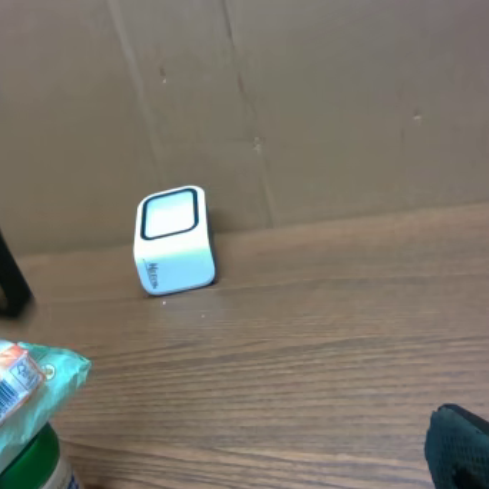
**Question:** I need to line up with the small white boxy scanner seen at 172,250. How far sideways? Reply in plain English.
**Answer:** I'd say 4.3 centimetres left.

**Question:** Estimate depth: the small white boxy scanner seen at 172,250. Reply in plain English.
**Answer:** Depth: 53.0 centimetres.

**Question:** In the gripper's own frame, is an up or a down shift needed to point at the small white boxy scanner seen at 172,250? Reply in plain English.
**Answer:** Shift down.

